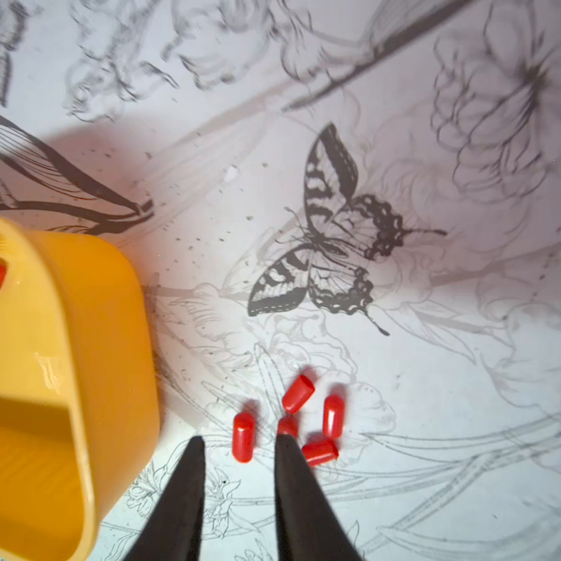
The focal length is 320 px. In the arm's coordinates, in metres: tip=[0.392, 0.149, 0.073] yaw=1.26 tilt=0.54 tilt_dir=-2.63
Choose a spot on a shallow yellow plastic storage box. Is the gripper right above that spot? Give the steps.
Shallow yellow plastic storage box: pixel (6, 429)
Going straight down, the gripper lands at: (298, 369)
Error right in the image ≈ -0.247 m
Error up in the image ≈ -0.089 m
Image right, in the arm's axes = (cos(yaw), sin(yaw)) = (cos(1.26), sin(1.26)) = (0.306, 0.952)
Image up, in the arm's axes = (-sin(yaw), cos(yaw)) = (-0.952, 0.306)
Move = error right × image right + error up × image up = -0.247 × (0.306, 0.952) + (-0.089) × (-0.952, 0.306) = (0.009, -0.262) m
Target = tip + move = (0.392, 0.149) + (0.009, -0.262) = (0.401, -0.113) m
Distance to move = √(0.009² + (-0.262)²) = 0.262 m
Lined up (within 0.02 m)? 0.262 ≥ 0.02, so no
